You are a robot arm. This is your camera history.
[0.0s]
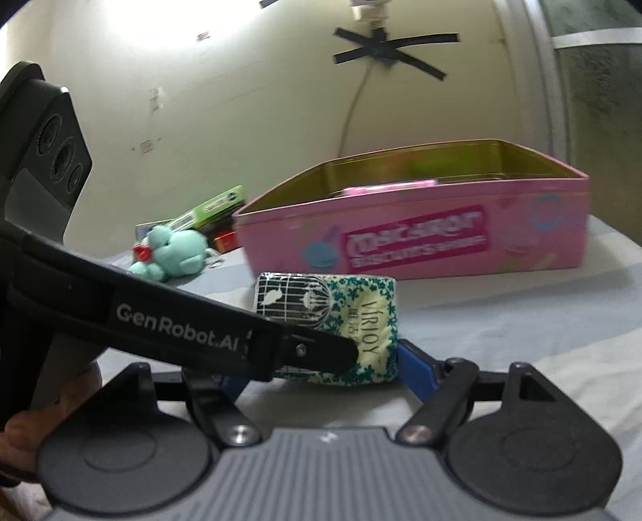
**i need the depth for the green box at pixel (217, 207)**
Roughly 383 millimeters

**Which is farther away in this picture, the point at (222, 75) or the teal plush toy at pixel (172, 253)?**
The point at (222, 75)

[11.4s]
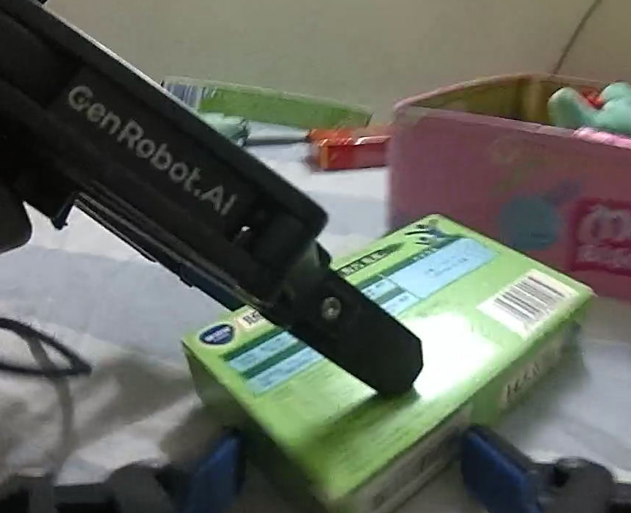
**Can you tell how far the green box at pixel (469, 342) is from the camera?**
Roughly 154 millimeters

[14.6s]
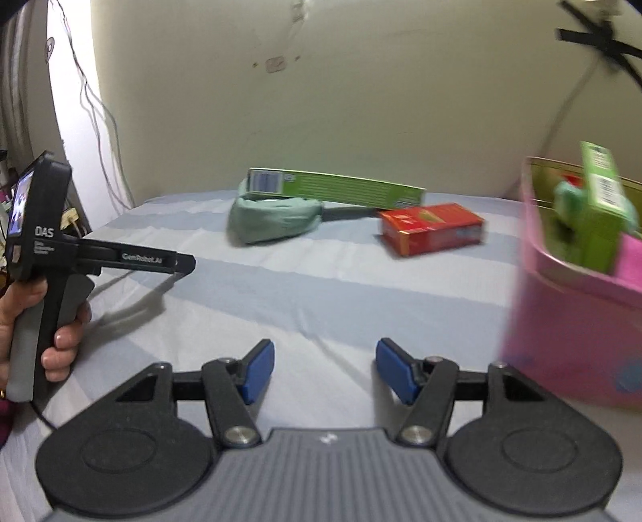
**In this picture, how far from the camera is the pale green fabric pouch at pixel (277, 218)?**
Roughly 296 millimeters

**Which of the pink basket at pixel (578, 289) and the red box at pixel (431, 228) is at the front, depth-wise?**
The pink basket

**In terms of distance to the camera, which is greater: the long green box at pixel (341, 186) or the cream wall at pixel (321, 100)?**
The cream wall

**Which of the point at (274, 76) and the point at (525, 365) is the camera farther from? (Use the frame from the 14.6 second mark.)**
The point at (274, 76)

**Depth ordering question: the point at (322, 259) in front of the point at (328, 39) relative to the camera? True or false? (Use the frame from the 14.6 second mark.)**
True

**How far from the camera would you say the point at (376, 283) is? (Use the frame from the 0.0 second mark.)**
Roughly 143 millimeters

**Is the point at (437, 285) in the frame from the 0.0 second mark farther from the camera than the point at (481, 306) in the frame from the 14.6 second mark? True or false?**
True

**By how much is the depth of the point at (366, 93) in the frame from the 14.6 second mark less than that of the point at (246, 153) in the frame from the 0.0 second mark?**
169 millimeters

